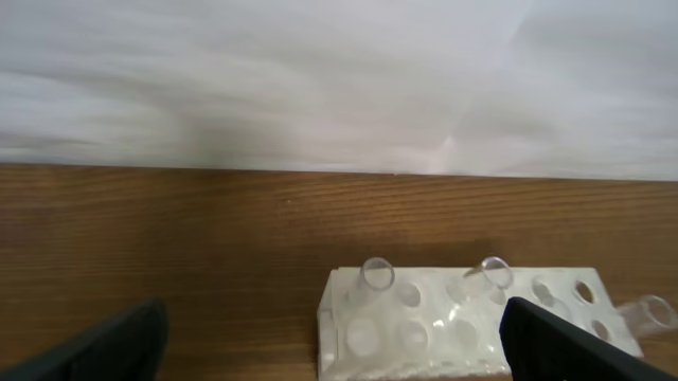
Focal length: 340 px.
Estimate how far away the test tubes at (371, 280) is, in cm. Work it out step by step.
Actual span ~ 3.4 cm
Endpoints: (350, 302), (389, 263)
Apparent span = sqrt((389 - 350)**2 + (302 - 263)**2) = 55 px
Depth = focal length * actual span / apparent span = 340 * 3.4 / 55 = 21.0 cm
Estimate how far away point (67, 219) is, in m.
0.30
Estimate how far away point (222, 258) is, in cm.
29.4
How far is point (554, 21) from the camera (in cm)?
23.6
